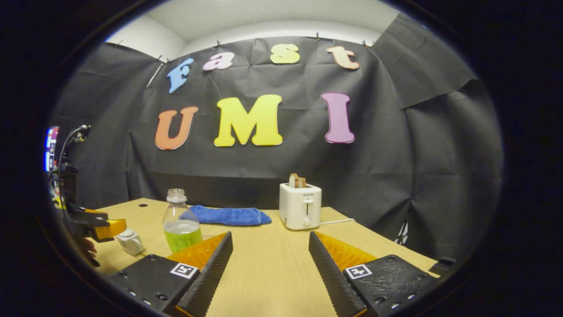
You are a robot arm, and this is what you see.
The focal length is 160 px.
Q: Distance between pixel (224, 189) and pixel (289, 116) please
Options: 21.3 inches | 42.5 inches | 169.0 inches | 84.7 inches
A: 21.3 inches
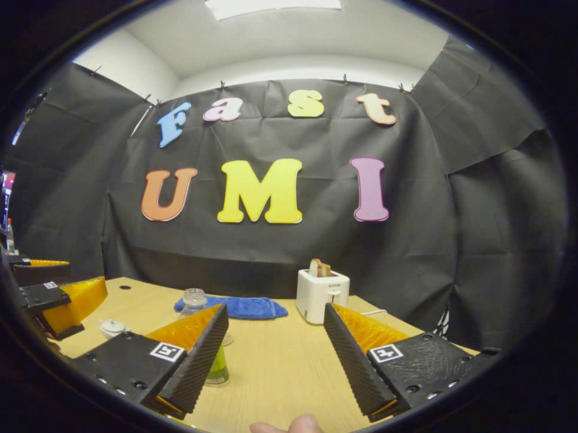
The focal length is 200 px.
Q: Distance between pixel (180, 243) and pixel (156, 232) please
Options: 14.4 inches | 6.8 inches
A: 6.8 inches
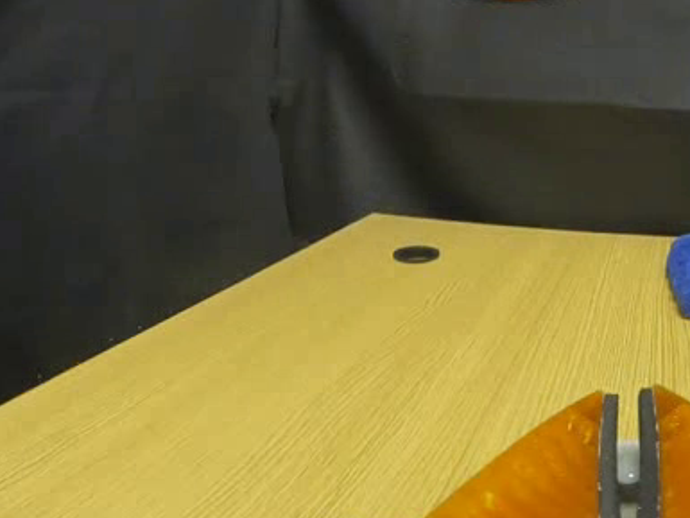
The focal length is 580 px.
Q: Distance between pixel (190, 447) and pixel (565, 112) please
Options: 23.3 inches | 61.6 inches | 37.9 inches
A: 23.3 inches
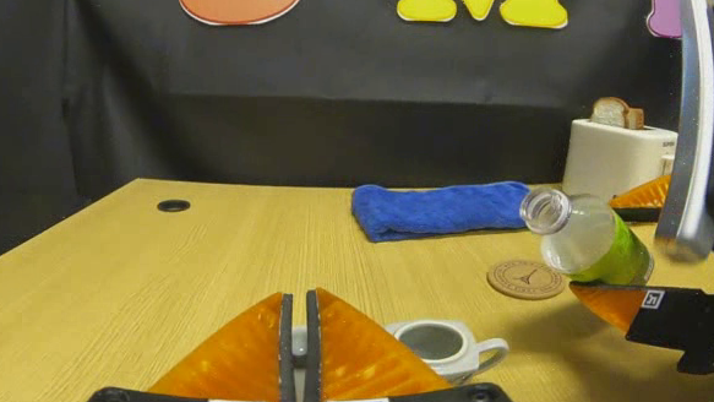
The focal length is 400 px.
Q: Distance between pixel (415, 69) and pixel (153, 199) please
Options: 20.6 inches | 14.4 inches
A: 20.6 inches
